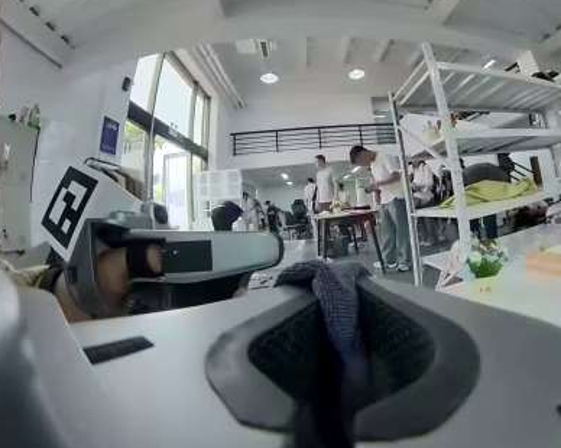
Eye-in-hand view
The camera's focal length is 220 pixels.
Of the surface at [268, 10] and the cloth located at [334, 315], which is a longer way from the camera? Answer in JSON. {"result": "surface at [268, 10]"}
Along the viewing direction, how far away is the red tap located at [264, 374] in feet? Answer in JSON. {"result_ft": null}
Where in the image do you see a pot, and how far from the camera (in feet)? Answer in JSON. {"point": [485, 263], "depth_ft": 1.7}
